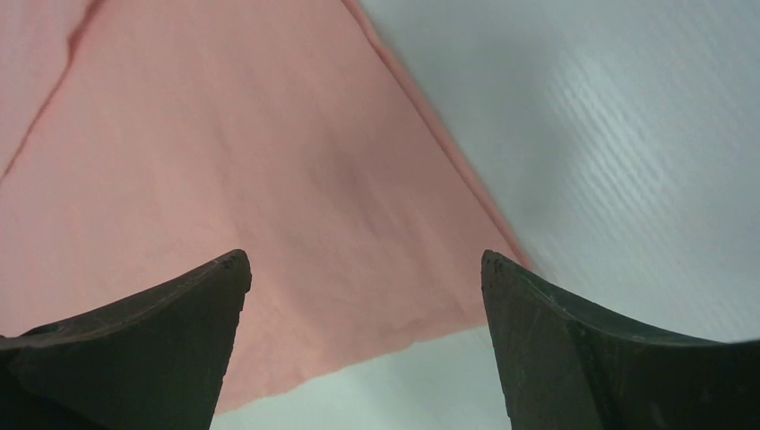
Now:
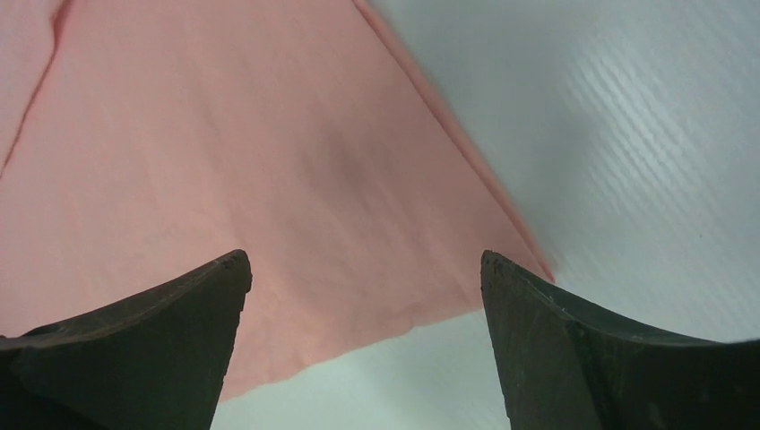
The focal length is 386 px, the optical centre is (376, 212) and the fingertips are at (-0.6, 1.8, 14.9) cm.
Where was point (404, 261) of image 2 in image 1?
[405, 279]
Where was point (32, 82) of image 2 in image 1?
[42, 97]
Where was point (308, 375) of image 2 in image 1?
[307, 389]
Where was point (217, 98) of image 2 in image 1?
[228, 116]
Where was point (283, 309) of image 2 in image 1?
[285, 323]
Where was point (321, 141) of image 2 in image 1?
[324, 154]
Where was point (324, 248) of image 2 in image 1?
[328, 265]
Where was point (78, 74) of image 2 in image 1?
[90, 90]
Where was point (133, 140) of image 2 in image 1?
[141, 155]
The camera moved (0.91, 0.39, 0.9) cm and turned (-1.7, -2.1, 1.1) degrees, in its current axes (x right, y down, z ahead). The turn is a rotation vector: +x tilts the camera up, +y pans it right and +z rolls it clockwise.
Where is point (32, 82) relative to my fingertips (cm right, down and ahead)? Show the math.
In image 1: (42, 97)
Lens distortion: small
Without the rotation = (42, 97) rotated by (1.7, 2.1, -1.1) degrees = (61, 94)
Shift in x = 61 - 32 = 29 px
Pixels from centre = 61 - 376 = -315 px
Depth = (focal length * move right - pixels from centre * move ahead) / shift = (386 * 0.91 - (-315) * 0.9) / 29 = (351.26 - (-283.5)) / 29 = 634.76 / 29 = 21.9 cm
Right of the camera: about -19.8 cm
Down from the camera: about -7.5 cm
From the fingertips = (right, down, depth) - fingertips = (-19.8, -7.5, 21.9) - (-0.6, 1.8, 14.9) = (-19.2, -9.3, 7.0) cm
Would the fingertips close on that exact spot? no
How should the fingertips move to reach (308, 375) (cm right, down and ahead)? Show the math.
In image 1: (307, 389)
Lens distortion: small
Without the rotation = (307, 389) rotated by (1.7, 2.1, -1.1) degrees = (326, 375)
Shift in x = 326 - 308 = 18 px
Pixels from centre = 326 - 376 = -50 px
Depth = (focal length * move right - pixels from centre * move ahead) / shift = (386 * 0.91 - (-50) * 0.9) / 18 = (351.26 - (-45)) / 18 = 396.26 / 18 = 22.0 cm
Right of the camera = (x - centre x) * depth / focal length = (308 - 376) * 22.0 / 386 = -3.9 cm
Down from the camera = (y - centre y) * depth / focal length = (375 - 212) * 22.0 / 386 = 9.3 cm
From the fingertips = (right, down, depth) - fingertips = (-3.9, 9.3, 22.0) - (-0.6, 1.8, 14.9) = (-3.3, 7.5, 7.1) cm
Would the fingertips close on that exact spot? no
